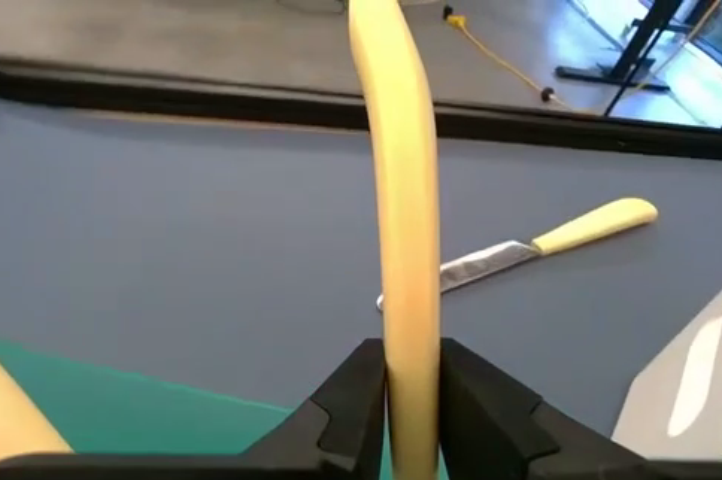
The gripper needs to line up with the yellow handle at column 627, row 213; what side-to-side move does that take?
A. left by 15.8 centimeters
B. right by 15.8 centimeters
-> B
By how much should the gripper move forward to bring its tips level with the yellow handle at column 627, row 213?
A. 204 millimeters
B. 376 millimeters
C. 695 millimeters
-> A
